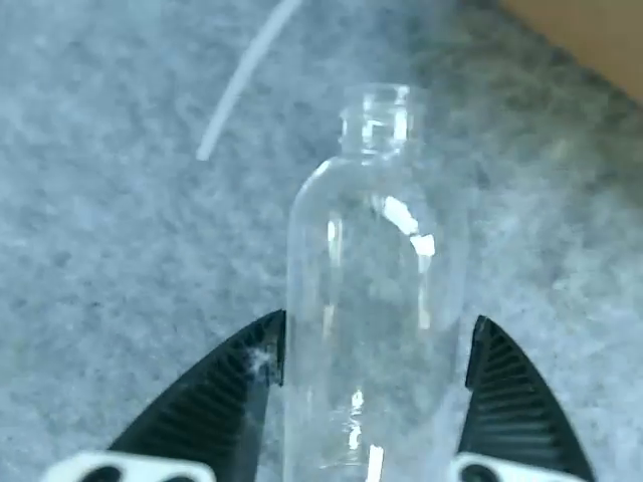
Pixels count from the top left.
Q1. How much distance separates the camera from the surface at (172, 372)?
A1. around 13.7 cm

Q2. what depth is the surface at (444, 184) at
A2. around 12.2 cm

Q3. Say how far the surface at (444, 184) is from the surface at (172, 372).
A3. around 9.7 cm

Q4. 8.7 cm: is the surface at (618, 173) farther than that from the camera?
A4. yes

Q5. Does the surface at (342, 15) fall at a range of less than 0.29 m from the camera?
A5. yes

